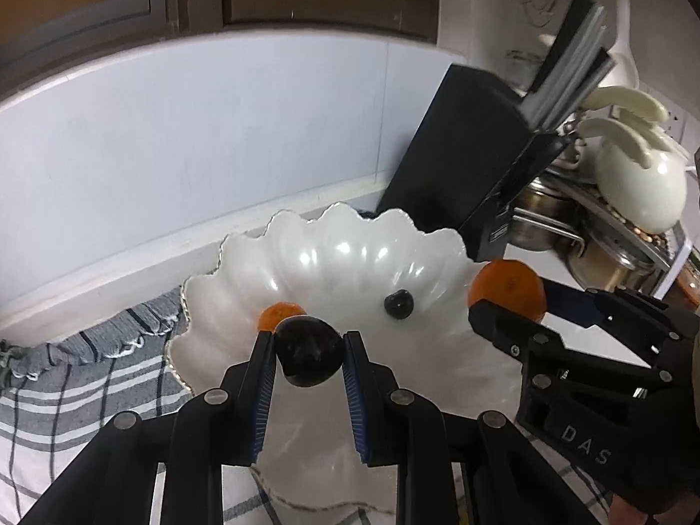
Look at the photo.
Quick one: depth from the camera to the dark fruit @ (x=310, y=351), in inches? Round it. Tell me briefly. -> 4 in from the camera.
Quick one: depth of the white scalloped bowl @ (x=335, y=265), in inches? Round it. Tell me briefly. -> 12 in from the camera.
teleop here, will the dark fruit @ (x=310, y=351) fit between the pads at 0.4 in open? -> No
